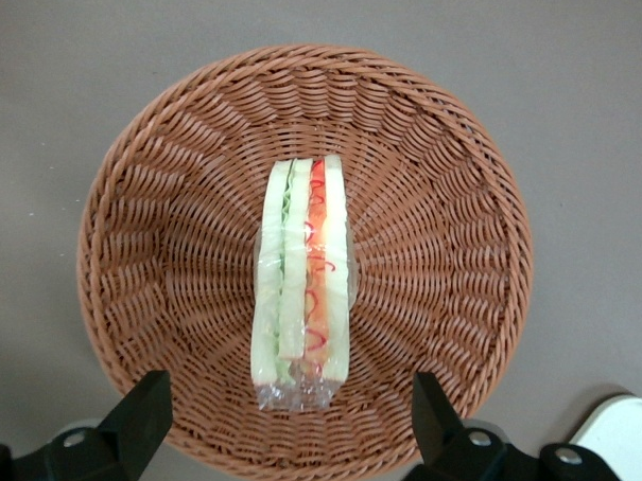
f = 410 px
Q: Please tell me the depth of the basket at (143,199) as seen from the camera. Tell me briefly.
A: I'd say 277 millimetres.
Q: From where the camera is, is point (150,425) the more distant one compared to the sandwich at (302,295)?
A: No.
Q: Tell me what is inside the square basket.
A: The basket is round; it holds a sandwich.
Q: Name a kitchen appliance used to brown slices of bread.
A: A toaster
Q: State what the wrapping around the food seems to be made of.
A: It seems to be made of clear plastic.
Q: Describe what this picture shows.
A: A plastic-wrapped sandwich lies in a round wicker basket on a grey surface, with two black gripper fingers at the bottom edge.
